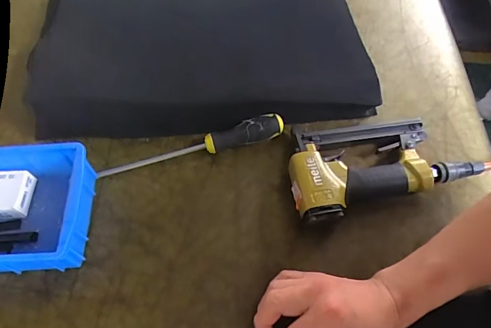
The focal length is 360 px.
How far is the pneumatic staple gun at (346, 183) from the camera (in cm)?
47.2
